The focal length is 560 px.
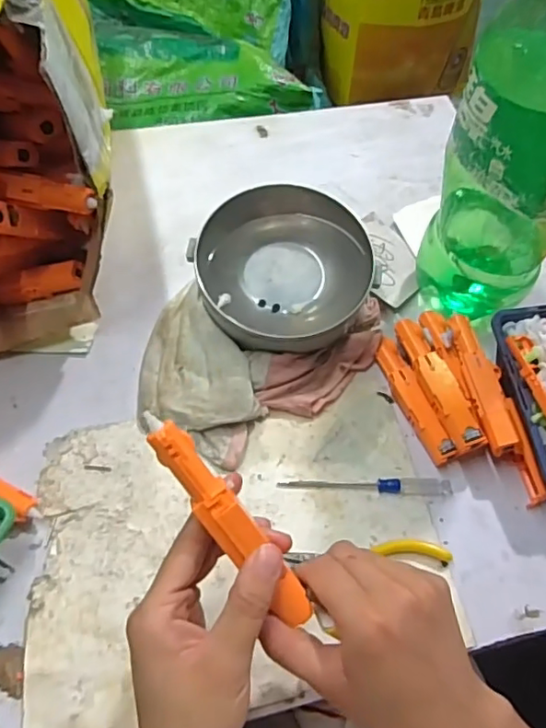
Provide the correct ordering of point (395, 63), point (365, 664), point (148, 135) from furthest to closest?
point (395, 63) → point (148, 135) → point (365, 664)

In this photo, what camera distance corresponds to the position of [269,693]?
35.4 cm

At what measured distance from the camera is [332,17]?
1.032 metres

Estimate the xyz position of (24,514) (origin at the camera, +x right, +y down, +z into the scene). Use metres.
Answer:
(-0.167, 0.101, 0.403)

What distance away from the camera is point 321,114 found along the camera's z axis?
0.665 meters

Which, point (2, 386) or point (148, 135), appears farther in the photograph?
point (148, 135)

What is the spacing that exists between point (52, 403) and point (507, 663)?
899 millimetres

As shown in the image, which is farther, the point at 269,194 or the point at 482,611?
the point at 269,194

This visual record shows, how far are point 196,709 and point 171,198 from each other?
470mm

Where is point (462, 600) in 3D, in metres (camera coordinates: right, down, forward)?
(0.130, 0.161, 0.381)

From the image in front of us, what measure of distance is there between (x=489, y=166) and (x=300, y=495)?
27.0cm

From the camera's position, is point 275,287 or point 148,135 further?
point 148,135

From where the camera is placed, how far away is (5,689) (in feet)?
1.177

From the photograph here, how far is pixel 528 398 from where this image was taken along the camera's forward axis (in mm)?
401

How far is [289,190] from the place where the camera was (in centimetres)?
48.2

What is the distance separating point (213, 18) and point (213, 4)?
2.2 centimetres

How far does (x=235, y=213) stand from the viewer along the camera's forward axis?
466mm

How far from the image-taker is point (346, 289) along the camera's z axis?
0.464 m

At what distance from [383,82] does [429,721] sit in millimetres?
1107

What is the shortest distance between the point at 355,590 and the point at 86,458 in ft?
0.804

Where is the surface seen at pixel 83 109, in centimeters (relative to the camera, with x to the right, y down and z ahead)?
(-11.9, -16.1, 36.0)

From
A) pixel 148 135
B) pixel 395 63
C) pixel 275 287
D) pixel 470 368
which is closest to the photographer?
pixel 470 368

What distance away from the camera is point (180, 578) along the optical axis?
274 millimetres
